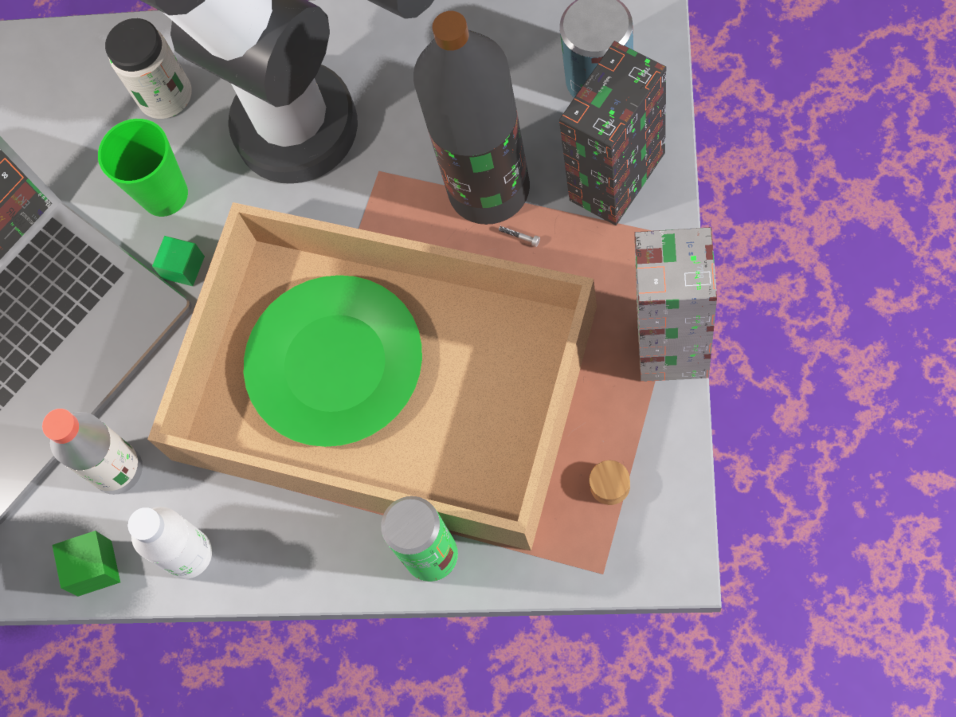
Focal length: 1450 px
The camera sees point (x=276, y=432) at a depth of 1.47 metres.
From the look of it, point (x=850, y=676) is 2.22 metres from the camera.
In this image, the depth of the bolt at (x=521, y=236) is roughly 1.51 metres.
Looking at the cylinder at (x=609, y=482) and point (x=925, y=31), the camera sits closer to the cylinder at (x=609, y=482).
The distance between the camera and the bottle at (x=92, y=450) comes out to 1.37 metres.
